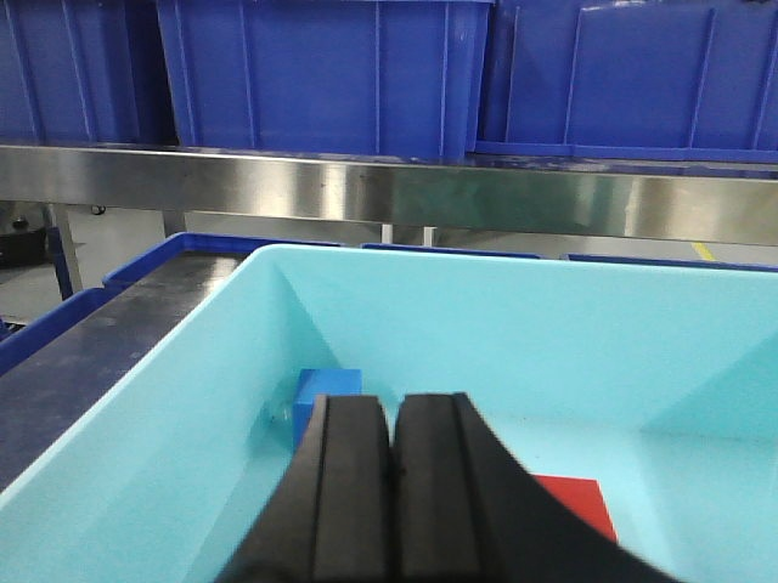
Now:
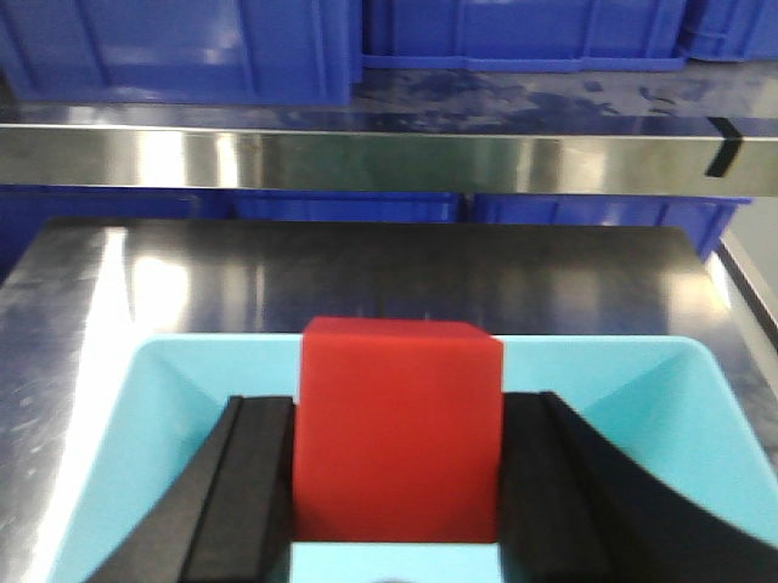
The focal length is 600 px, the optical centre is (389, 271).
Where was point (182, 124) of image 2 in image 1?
[313, 160]
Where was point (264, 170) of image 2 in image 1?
[378, 203]
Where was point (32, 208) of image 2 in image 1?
hidden
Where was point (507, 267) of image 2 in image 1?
hidden
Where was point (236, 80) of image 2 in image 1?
[363, 138]
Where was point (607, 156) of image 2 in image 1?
[721, 199]
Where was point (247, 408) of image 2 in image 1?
on the gripper
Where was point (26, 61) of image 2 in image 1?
[193, 118]
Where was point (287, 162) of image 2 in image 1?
[401, 196]
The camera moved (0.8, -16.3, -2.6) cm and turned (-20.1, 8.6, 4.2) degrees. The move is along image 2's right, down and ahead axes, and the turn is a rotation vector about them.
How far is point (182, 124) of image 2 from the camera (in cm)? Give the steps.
Match in image 1: (313, 160)
Lens distortion: small
With the camera's turn undone = (313, 160) rotated by (20.1, -8.6, -4.2) degrees = (182, -81)
Parallax in y = -81 − 124 = -205 px
Pixels from centre = -81 − 271 = -352 px
Depth = (focal length × move down − pixels from centre × move ahead) ÷ parallax = (600 × (-16.3) − (-352) × (-2.6)) ÷ (-205) = (-9780 − 915.2) ÷ (-205) = -10695.2 ÷ (-205) = 52.2 cm
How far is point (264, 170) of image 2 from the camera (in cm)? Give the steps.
Match in image 1: (378, 203)
Lens distortion: small
With the camera's turn undone = (378, 203) rotated by (20.1, -8.6, -4.2) degrees = (266, -28)
Parallax in y = -28 − 170 = -198 px
Pixels from centre = -28 − 271 = -299 px
Depth = (focal length × move down − pixels from centre × move ahead) ÷ parallax = (600 × (-16.3) − (-299) × (-2.6)) ÷ (-198) = (-9780 − 777.4) ÷ (-198) = -10557.4 ÷ (-198) = 53.3 cm
